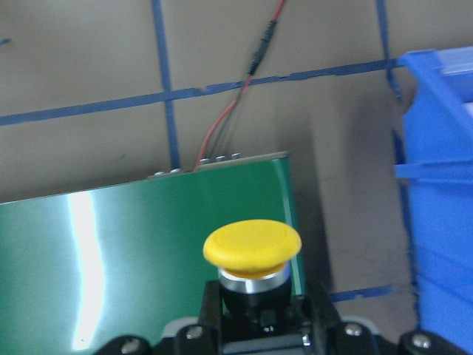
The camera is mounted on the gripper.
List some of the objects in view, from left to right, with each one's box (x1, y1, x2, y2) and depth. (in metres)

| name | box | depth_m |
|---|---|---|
| green panel | [0, 158, 294, 355] | 0.303 |
| blue plastic bin | [396, 47, 473, 353] | 0.277 |

